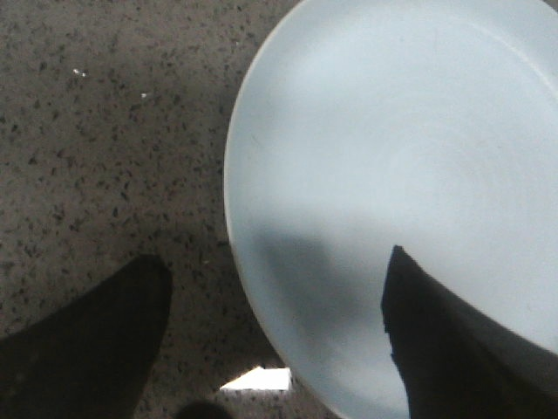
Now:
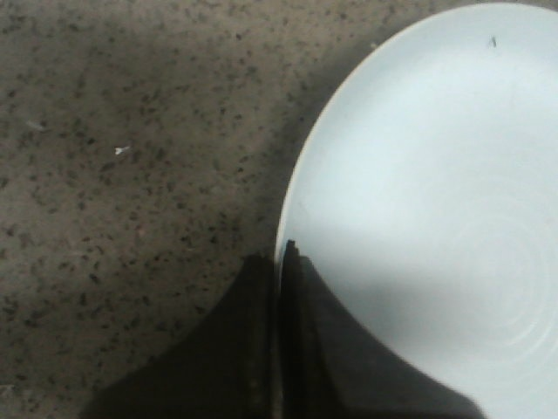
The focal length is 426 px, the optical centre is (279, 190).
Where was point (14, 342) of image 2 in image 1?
[58, 240]
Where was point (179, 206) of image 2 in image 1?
[192, 142]
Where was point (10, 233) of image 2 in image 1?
[59, 155]
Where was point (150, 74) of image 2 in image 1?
[171, 36]
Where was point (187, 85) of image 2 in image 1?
[201, 47]
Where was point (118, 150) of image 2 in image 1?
[144, 95]
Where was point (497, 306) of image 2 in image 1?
[464, 243]
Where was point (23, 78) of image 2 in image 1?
[72, 36]
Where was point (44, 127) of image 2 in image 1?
[87, 75]
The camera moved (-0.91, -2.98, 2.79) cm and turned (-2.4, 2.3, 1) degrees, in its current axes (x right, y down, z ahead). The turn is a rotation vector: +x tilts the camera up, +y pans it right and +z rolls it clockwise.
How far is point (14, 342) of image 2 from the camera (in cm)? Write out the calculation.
Match in image 1: (58, 240)
Lens distortion: small
Corrected for the turn = (58, 240) rotated by (2.4, -2.3, -1) degrees = (38, 227)
Parallax in y = 227 - 342 = -115 px
Pixels from centre = 227 - 190 = 37 px
Depth = (focal length * move down - pixels from centre * move ahead) / parallax = (426 * (-2.98) - 37 * 2.79) / (-115) = (-1269.48 - 103.23) / (-115) = -1372.71 / (-115) = 11.9 cm
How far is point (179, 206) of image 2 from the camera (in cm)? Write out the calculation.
Match in image 1: (192, 142)
Lens distortion: small
Corrected for the turn = (192, 142) rotated by (2.4, -2.3, -1) degrees = (172, 125)
Parallax in y = 125 - 206 = -81 px
Pixels from centre = 125 - 190 = -65 px
Depth = (focal length * move down - pixels from centre * move ahead) / parallax = (426 * (-2.98) - (-65) * 2.79) / (-81) = (-1269.48 - (-181.35)) / (-81) = -1088.13 / (-81) = 13.4 cm
